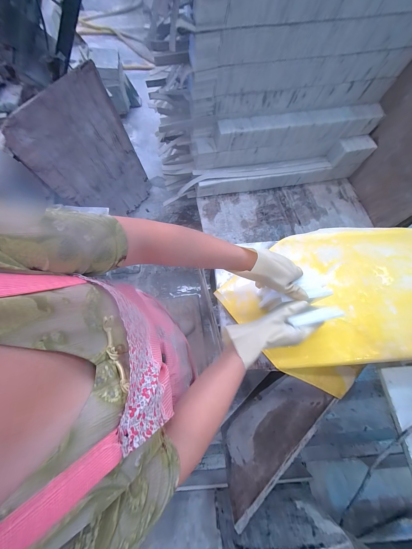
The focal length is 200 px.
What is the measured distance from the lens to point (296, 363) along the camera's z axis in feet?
1.42

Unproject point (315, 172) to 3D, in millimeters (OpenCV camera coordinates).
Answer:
(669, -628, 1231)

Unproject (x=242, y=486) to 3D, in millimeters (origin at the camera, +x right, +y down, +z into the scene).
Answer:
(100, 582, 549)

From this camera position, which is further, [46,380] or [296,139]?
[296,139]

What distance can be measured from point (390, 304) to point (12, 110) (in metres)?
1.49

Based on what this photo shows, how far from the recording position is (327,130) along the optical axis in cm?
110.3

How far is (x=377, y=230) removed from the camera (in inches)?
21.42

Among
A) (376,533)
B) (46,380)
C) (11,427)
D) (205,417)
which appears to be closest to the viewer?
(11,427)

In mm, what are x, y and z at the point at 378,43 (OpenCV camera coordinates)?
(760, -1021, 885)

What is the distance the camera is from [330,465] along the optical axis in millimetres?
1001

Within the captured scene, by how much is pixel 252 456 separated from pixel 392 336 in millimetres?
541

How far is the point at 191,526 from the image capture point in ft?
1.86

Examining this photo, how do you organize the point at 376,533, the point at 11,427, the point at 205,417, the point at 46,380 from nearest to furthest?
1. the point at 11,427
2. the point at 46,380
3. the point at 205,417
4. the point at 376,533

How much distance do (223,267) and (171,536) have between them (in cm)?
75.9

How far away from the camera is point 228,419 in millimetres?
1030

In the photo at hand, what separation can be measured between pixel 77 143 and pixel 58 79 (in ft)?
0.77

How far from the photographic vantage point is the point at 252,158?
3.901 feet

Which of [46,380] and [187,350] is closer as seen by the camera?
[46,380]

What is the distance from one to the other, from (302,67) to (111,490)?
4.743 ft

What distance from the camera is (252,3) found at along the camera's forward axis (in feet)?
2.38

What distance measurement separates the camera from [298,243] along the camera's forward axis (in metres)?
0.53

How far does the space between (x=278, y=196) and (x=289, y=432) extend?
47.22 inches

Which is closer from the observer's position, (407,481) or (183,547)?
(183,547)
